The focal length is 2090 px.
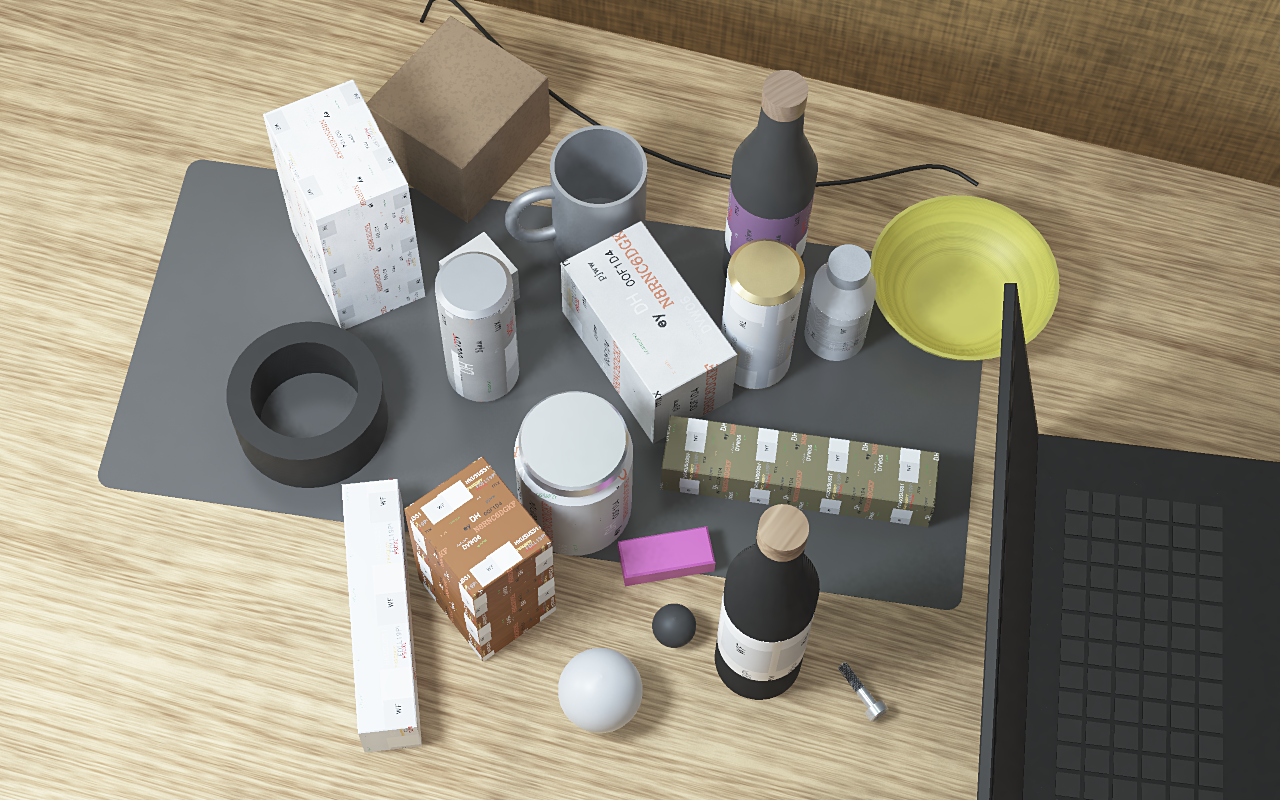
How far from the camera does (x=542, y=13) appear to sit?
6.657ft

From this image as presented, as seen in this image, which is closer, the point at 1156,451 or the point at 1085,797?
the point at 1085,797

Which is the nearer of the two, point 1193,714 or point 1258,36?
point 1193,714

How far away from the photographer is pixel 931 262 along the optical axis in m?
1.582

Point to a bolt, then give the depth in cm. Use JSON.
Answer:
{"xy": [864, 694], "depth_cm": 142.2}

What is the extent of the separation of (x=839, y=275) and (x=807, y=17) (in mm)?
535

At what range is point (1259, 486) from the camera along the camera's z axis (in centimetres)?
149.6

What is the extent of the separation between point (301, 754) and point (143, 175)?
48.5 centimetres

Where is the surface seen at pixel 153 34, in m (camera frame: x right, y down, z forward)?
(-0.389, -0.292, 1.671)

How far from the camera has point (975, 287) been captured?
61.95 inches

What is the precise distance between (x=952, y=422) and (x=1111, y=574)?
160 mm

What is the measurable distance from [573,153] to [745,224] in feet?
0.478

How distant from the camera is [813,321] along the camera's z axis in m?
1.518

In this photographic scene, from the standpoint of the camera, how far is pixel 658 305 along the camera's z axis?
4.865ft

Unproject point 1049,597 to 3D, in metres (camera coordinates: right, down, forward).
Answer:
(0.285, 0.138, 1.455)

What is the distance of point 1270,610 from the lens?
1.453m

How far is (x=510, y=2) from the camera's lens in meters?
2.027

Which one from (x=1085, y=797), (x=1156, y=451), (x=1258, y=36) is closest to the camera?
(x=1085, y=797)
